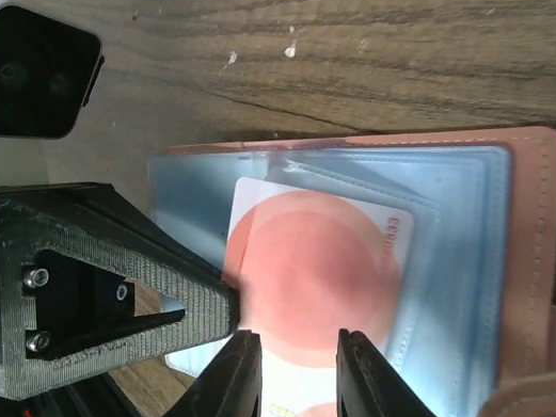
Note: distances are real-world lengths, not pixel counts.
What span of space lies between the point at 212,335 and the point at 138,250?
0.116 ft

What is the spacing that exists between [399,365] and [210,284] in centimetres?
6.0

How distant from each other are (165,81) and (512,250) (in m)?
0.175

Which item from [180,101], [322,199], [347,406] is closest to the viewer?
[347,406]

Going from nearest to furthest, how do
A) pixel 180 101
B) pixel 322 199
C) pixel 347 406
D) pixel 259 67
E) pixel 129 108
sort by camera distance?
1. pixel 347 406
2. pixel 322 199
3. pixel 259 67
4. pixel 180 101
5. pixel 129 108

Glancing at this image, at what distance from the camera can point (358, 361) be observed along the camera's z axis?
77mm

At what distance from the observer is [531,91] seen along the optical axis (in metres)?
0.096

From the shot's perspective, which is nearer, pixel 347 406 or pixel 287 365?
pixel 347 406

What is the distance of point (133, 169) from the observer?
234mm

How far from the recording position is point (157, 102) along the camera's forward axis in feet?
0.705

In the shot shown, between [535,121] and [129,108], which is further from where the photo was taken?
[129,108]

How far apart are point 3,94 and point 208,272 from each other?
0.283 ft

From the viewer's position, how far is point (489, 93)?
4.04 inches

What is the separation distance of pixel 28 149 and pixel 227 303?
0.094 meters

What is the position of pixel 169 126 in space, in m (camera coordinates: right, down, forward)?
(-0.054, -0.041, 0.207)

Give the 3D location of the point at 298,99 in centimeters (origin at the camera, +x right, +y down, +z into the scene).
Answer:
(0.7, -3.9, 14.8)

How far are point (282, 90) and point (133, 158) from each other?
4.57 inches

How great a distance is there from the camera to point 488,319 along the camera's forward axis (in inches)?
3.80

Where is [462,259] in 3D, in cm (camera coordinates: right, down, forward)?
(4.5, 1.2, 10.0)

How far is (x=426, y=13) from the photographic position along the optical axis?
0.373ft

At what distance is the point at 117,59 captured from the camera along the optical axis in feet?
0.803

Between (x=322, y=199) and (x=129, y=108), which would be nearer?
(x=322, y=199)

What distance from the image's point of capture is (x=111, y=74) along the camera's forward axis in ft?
0.823
